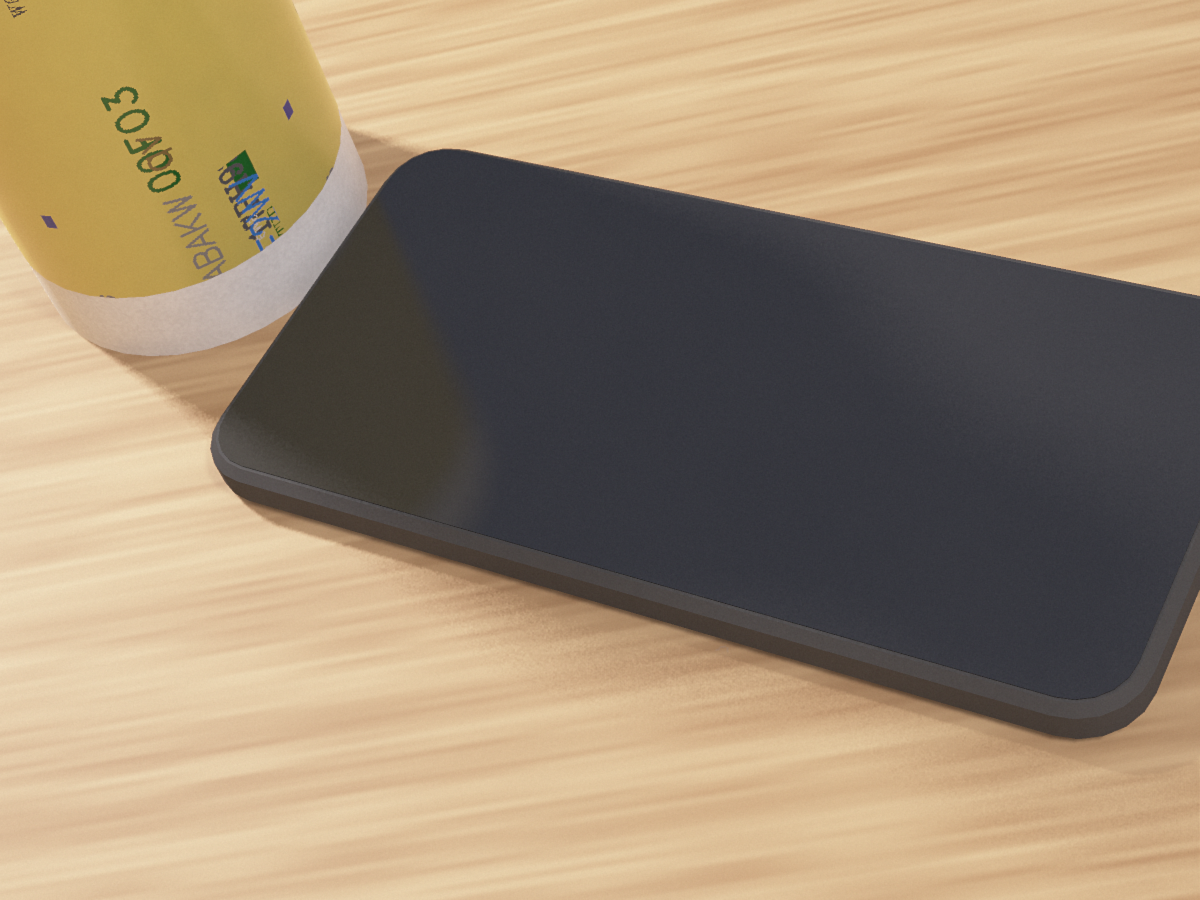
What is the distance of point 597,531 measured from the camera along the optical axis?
354 millimetres

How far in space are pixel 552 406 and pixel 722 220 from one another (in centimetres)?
4.4

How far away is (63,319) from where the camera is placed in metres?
0.42

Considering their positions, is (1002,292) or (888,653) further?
(1002,292)

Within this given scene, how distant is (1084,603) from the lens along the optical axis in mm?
326

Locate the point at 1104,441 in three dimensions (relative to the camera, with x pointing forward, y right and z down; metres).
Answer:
(0.342, 0.072, -0.001)

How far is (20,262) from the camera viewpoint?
0.43 m

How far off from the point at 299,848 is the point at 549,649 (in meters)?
0.05

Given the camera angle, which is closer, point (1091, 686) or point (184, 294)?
point (1091, 686)

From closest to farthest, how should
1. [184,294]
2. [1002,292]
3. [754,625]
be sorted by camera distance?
[754,625], [1002,292], [184,294]

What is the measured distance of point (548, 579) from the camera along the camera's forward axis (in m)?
0.36

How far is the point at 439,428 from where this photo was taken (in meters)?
0.37

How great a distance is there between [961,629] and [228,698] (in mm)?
111

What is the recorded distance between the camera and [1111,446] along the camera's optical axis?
34.1 centimetres

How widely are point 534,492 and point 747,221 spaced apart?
60mm

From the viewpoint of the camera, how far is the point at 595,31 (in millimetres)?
437

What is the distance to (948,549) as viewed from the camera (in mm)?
337

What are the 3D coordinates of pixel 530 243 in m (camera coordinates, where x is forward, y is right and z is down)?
(0.395, -0.011, -0.034)

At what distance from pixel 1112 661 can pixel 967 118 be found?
11.7 cm

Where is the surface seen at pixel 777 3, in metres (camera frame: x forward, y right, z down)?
(0.430, 0.032, -0.080)

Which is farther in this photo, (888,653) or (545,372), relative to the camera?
(545,372)

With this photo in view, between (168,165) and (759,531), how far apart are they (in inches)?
4.40

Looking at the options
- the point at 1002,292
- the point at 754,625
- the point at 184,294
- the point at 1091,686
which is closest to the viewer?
the point at 1091,686
